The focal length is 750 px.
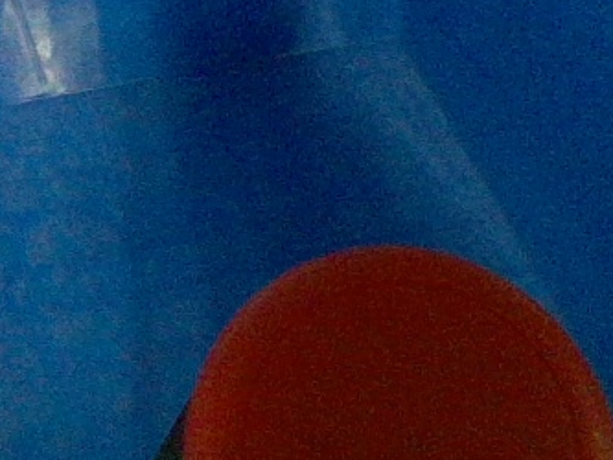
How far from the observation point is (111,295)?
35.8 cm

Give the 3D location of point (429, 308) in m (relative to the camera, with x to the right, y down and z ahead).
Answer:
(0.012, 0.007, 0.071)

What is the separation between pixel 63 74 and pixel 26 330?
16.9cm

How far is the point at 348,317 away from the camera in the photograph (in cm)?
7.1

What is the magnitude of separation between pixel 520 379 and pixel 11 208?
1.216 ft

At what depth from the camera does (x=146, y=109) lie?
439 mm

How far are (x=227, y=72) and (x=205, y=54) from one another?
0.018 meters

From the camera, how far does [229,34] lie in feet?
1.458

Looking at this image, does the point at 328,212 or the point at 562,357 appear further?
the point at 328,212

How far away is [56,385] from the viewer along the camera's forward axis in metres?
0.327

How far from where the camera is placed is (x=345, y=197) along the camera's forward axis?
395mm

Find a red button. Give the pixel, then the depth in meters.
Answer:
[407,449], 0.064 meters

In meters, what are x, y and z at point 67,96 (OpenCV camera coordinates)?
(-0.146, -0.082, 0.446)

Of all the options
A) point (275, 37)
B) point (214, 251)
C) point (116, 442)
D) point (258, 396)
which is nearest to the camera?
point (258, 396)

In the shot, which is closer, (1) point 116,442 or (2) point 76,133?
(1) point 116,442

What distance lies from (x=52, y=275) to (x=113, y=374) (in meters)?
0.067

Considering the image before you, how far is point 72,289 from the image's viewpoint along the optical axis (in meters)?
0.360

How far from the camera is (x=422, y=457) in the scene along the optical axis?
0.064 meters
